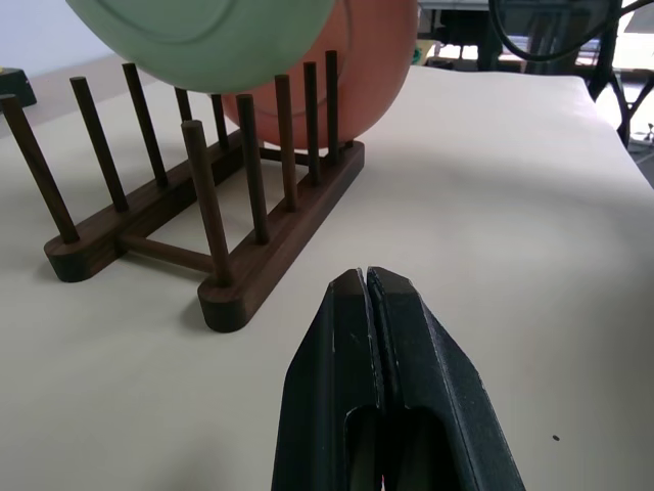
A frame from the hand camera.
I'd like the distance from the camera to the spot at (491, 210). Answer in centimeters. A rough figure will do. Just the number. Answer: 29
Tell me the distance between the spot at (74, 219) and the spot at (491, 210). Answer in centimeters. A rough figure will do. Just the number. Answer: 29
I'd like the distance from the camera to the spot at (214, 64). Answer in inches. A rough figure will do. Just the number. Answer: 9
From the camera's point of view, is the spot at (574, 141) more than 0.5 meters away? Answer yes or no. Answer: No.
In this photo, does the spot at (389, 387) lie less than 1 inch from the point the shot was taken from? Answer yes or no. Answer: No.
